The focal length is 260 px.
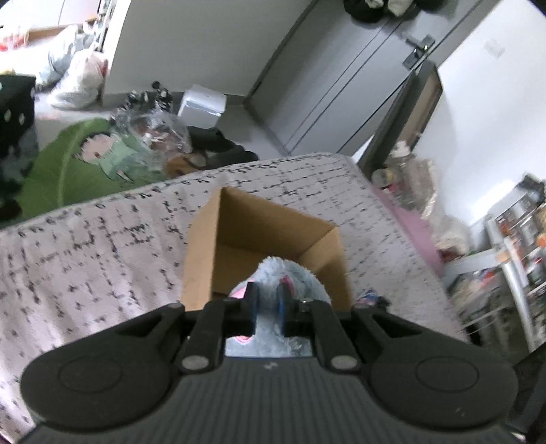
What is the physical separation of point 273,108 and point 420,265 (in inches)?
48.65

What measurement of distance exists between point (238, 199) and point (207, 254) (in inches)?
3.17

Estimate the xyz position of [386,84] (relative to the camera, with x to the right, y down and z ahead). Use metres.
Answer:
(0.539, -0.664, 0.954)

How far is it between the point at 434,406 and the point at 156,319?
0.298ft

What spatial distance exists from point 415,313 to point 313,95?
3.868 feet

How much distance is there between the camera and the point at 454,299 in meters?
0.82

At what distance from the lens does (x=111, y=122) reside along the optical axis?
33.22 inches

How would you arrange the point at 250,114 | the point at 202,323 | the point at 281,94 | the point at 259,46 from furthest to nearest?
1. the point at 250,114
2. the point at 281,94
3. the point at 259,46
4. the point at 202,323

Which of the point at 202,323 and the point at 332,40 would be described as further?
the point at 332,40

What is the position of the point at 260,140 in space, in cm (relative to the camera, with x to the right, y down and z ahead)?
(-5.2, -50.3, 141.1)

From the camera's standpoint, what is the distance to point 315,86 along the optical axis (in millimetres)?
1196

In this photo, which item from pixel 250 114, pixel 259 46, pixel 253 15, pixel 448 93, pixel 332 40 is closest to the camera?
pixel 448 93

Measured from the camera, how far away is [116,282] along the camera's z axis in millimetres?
227

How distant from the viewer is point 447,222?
783 millimetres

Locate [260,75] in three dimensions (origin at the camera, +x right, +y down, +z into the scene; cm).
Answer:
(-6.1, -95.5, 139.0)

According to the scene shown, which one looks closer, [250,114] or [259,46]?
[259,46]

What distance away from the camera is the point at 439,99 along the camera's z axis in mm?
810

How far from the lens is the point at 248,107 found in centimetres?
152.8

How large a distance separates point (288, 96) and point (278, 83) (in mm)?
112

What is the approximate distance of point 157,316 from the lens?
0.276 ft

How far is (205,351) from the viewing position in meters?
0.06

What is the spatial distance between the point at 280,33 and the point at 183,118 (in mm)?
763

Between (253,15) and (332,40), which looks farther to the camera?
(332,40)
